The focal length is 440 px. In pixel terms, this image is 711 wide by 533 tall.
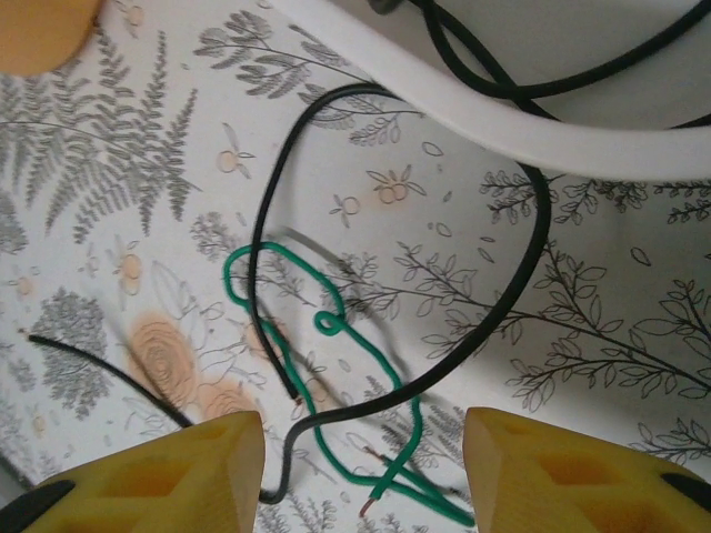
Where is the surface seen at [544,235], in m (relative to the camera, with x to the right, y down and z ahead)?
(0.048, -0.008, 0.112)

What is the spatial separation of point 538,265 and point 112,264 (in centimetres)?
17.0

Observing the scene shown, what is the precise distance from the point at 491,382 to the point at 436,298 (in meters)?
0.03

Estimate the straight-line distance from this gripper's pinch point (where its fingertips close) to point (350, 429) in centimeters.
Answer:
5.6

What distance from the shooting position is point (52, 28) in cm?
16.2

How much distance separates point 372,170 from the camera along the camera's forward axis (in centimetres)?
13.4

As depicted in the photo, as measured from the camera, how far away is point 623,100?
103mm

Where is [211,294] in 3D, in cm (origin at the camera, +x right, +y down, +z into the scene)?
(-5.6, 1.1, 16.5)

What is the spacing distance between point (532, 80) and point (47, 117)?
0.678ft

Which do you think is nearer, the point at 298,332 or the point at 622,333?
the point at 622,333

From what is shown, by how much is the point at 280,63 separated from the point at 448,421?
127 millimetres

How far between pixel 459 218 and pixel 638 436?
73 millimetres

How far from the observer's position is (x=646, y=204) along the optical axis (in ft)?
0.34

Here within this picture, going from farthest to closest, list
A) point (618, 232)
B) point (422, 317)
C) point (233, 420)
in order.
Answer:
point (422, 317), point (618, 232), point (233, 420)

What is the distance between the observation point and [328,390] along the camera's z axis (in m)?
0.15

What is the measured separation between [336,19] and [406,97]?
16 mm

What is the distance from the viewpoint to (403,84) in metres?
0.06

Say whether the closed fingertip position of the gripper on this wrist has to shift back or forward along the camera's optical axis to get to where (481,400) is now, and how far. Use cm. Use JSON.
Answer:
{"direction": "forward", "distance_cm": 3.3}

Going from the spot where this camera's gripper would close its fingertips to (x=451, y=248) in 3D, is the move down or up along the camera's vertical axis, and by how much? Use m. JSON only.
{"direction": "up", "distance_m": 0.041}

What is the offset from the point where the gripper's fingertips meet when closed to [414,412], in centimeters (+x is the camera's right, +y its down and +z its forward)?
(1.6, 1.0, 4.0)

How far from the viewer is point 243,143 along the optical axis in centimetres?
15.2

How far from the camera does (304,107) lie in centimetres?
14.1

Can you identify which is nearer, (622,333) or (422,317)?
(622,333)

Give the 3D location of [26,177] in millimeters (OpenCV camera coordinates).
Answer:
(-160, -43, 206)

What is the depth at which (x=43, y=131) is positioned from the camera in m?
0.20

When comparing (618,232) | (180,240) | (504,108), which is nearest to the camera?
(504,108)

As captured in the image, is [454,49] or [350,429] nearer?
[454,49]
